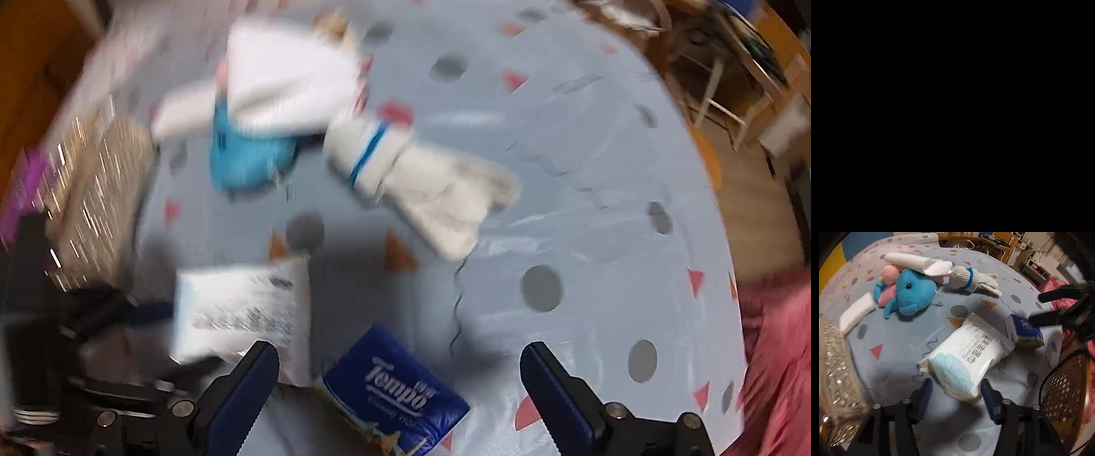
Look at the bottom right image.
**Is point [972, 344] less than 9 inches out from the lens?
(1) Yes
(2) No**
1

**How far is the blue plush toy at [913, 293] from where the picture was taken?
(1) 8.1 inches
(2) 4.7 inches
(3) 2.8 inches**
2

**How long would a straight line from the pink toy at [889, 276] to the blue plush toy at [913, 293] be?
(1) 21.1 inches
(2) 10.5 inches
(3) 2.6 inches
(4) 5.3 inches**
3

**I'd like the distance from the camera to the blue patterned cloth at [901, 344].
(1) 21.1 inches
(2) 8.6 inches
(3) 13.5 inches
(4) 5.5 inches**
4

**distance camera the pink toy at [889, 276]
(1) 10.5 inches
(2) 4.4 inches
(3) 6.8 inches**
2

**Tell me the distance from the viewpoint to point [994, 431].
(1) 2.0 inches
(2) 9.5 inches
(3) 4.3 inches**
3

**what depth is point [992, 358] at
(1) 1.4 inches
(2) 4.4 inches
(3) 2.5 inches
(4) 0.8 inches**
2

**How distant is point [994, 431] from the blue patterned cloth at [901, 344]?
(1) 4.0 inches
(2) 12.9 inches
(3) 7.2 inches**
3

